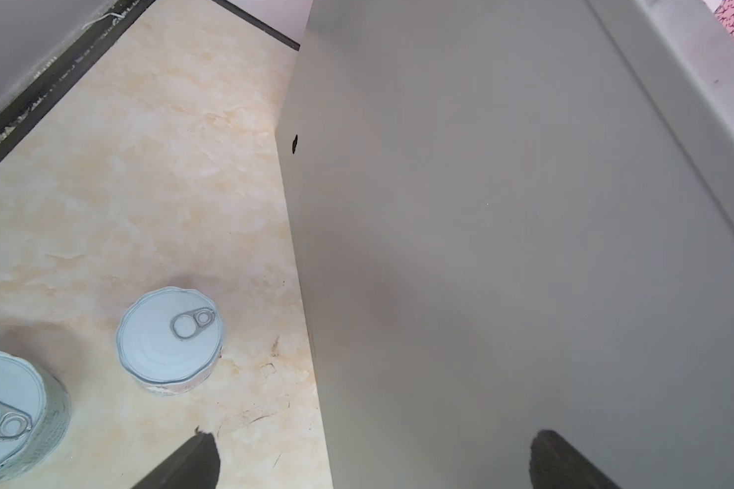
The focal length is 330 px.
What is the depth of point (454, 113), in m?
0.160
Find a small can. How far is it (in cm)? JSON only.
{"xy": [169, 339], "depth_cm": 26.0}
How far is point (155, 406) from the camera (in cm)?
28.8
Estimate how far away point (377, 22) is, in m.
0.216
